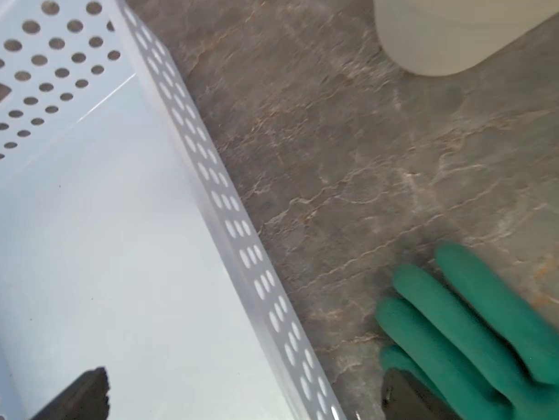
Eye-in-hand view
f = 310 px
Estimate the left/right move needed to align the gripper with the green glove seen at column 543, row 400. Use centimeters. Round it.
Approximately 13 centimeters right.
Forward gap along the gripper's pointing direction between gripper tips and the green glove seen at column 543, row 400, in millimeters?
Approx. 25 millimeters.
